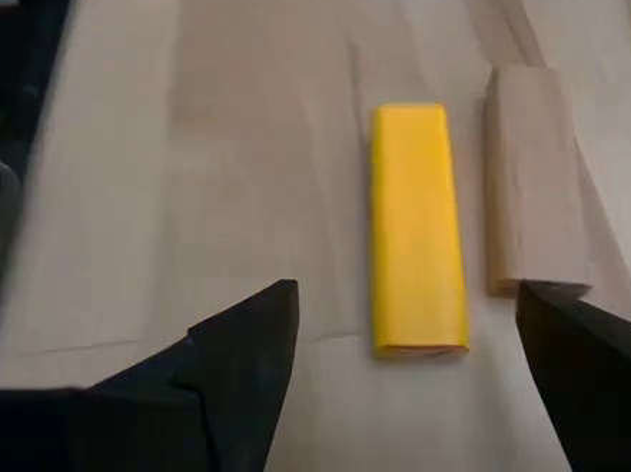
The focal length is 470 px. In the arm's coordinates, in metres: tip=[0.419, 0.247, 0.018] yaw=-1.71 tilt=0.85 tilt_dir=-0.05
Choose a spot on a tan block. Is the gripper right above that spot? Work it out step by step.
Tan block: at (535, 179)
Where the gripper would land: (414, 308)
Offset right in the picture ≈ 0.036 m
Offset up in the picture ≈ 0.037 m
Picture right, in the arm's axes = (cos(yaw), sin(yaw)) = (cos(-1.71), sin(-1.71)) = (-0.139, -0.990)
Picture up, in the arm's axes = (-sin(yaw), cos(yaw)) = (0.990, -0.139)
Move = offset right · picture right + offset up · picture up = 0.036 · (-0.139, -0.990) + 0.037 · (0.990, -0.139) = (0.032, -0.041) m
Target = tip + move = (0.419, 0.247) + (0.032, -0.041) = (0.451, 0.206) m
Length of the move = √(0.032² + (-0.041)²) = 0.052 m
Lined up (within 0.02 m)? 0.052 ≥ 0.02, so no
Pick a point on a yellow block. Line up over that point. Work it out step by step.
Yellow block: at (418, 248)
Where the gripper would land: (414, 308)
Offset right in the picture ≈ 0.002 m
Offset up in the picture ≈ 0.016 m
Picture right, in the arm's axes = (cos(yaw), sin(yaw)) = (cos(-1.71), sin(-1.71)) = (-0.139, -0.990)
Picture up, in the arm's axes = (-sin(yaw), cos(yaw)) = (0.990, -0.139)
Move = offset right · picture right + offset up · picture up = 0.002 · (-0.139, -0.990) + 0.016 · (0.990, -0.139) = (0.016, -0.004) m
Target = tip + move = (0.419, 0.247) + (0.016, -0.004) = (0.435, 0.243) m
Length of the move = √(0.016² + (-0.004)²) = 0.016 m
Already lined up (within 0.02 m)? 0.016 < 0.02, so yes
